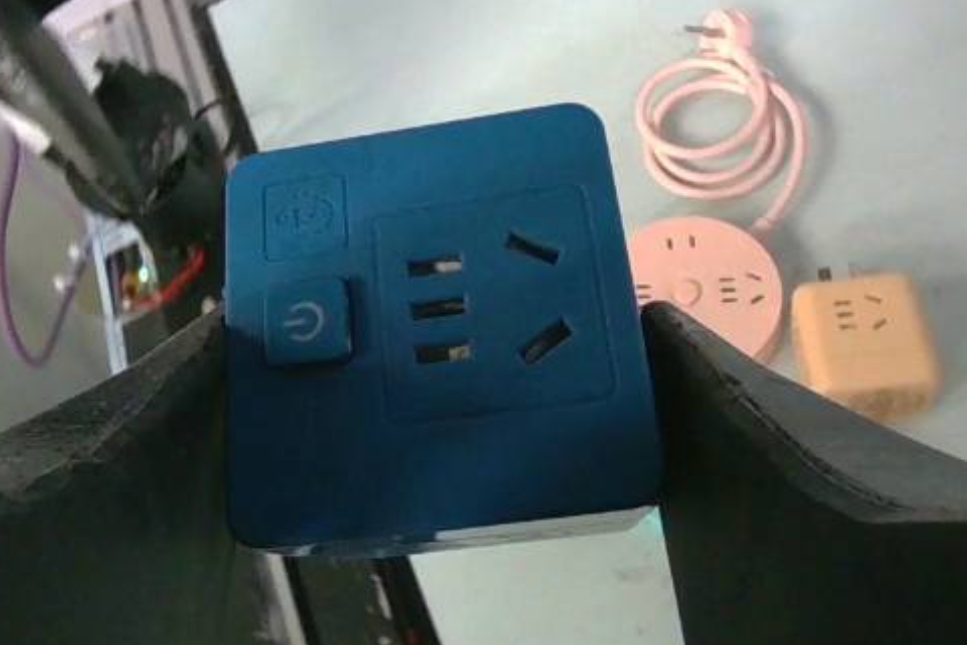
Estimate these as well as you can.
grip width for the dark blue cube socket adapter @ [442, 424]:
56 mm
camera-to-dark blue cube socket adapter @ [442, 424] distance:
114 mm
